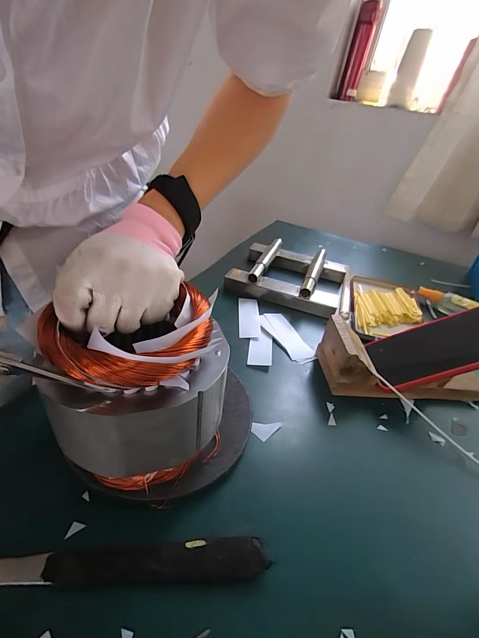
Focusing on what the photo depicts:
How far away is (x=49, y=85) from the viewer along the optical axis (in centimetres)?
18.1

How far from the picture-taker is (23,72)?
0.170 m

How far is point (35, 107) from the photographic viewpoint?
18.5 cm

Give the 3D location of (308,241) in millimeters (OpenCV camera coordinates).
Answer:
(162, -185, 805)

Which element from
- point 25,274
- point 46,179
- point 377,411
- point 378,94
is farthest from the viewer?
point 378,94

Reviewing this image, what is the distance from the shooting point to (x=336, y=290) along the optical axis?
2.089 feet

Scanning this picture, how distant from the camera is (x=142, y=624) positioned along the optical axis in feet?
0.628

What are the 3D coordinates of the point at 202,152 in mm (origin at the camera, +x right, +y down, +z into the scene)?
(-39, -162, 324)

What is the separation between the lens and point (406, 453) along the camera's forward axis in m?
0.353

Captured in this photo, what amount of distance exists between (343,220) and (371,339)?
722 millimetres

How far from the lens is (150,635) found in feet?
0.615

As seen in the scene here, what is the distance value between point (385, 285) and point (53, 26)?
60.9cm

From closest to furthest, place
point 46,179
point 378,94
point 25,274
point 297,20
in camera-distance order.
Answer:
point 297,20, point 46,179, point 25,274, point 378,94

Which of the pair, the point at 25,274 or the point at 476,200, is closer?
the point at 25,274

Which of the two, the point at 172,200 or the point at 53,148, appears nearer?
the point at 53,148

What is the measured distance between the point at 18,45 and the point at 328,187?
1094 millimetres

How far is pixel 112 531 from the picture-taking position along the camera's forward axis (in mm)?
236

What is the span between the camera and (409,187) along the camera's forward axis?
2.723ft

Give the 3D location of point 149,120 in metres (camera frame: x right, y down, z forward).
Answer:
(-0.068, -0.145, 0.241)

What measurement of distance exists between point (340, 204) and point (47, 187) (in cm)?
102.3

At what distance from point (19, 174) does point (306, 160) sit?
107.2 centimetres

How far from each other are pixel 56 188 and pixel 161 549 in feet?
1.001

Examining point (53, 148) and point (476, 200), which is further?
point (476, 200)
